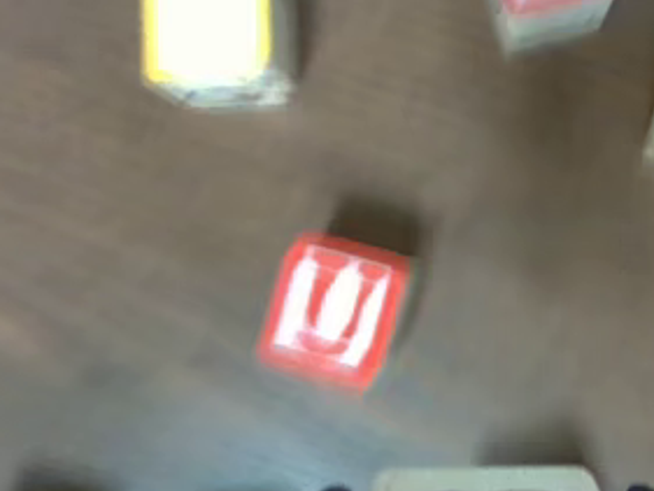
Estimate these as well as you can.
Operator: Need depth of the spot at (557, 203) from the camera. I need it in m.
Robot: Estimated at 0.211 metres.
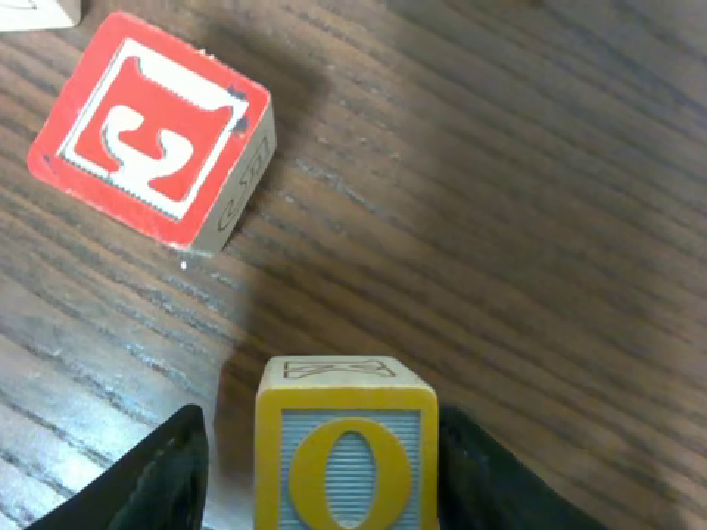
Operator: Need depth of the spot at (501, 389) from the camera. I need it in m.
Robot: Estimated at 0.111 metres.
